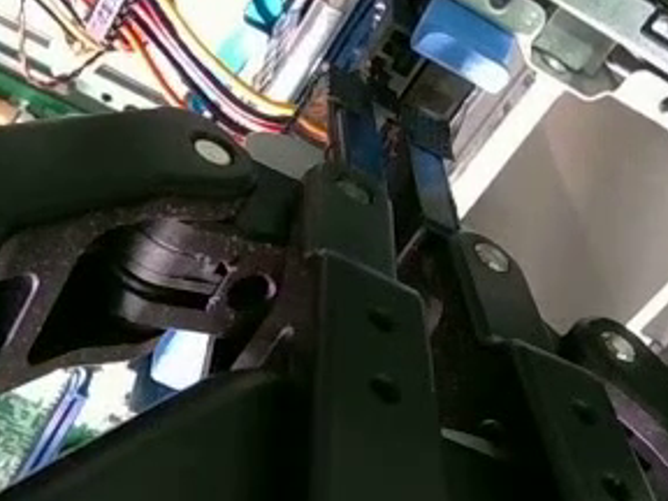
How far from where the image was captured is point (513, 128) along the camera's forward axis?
164mm

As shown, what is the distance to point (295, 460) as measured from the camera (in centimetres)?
7.6

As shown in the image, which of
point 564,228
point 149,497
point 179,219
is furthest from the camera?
point 564,228

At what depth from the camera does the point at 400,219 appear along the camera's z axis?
5.39 inches

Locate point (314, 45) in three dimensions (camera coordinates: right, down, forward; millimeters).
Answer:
(-4, -37, 163)

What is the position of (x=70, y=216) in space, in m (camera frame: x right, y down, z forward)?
(-0.025, -0.003, 0.088)

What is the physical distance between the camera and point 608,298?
0.214m

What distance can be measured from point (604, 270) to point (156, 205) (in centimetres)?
15.1

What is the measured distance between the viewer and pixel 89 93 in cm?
31.8

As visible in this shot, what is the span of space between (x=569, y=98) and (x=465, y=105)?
13.9 centimetres

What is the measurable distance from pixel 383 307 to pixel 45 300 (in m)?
0.035

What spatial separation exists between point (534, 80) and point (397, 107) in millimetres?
24

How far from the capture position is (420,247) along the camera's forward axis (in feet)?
0.426

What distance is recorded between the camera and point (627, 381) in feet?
0.369

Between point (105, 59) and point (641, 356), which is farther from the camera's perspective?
point (105, 59)

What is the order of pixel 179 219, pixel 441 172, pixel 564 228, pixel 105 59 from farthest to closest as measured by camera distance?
1. pixel 105 59
2. pixel 564 228
3. pixel 441 172
4. pixel 179 219

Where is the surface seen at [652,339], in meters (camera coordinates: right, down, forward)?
(0.060, 0.017, 0.173)

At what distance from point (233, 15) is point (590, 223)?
0.133 m

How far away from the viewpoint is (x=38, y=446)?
403 mm

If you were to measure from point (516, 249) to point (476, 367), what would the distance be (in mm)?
180

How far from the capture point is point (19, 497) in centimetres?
6.8

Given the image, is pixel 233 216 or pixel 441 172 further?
pixel 441 172
